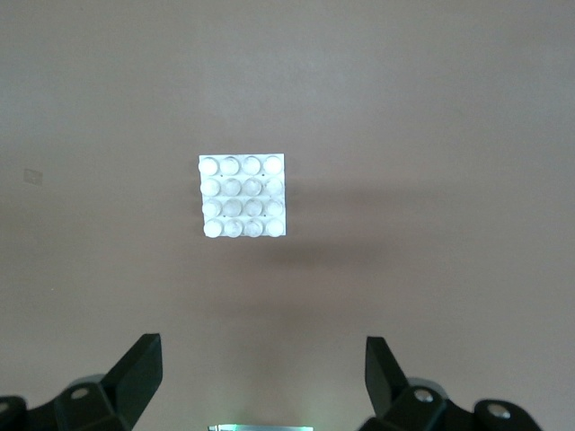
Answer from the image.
What distance is the table at 260,382 from the camera at? Use cm. Tell me briefly. 61 cm.
From this vantage point, how far off is the spot at 72,69? Use cm. Tell me briefly. Roughly 50 cm.
Let me know the depth of the spot at 99,372. Use cm. Tell me briefly. Somewhere near 62 cm.
Calculate the distance from the table at 260,382 to the spot at 472,384. Use cm. Tell me briefly. Approximately 37 cm.
From the camera, how far is the spot at 329,233? Use cm. Tell me briefly. Close to 55 cm.
The spot at 472,384 vs the spot at 168,95: is the first one nearer the camera? No.
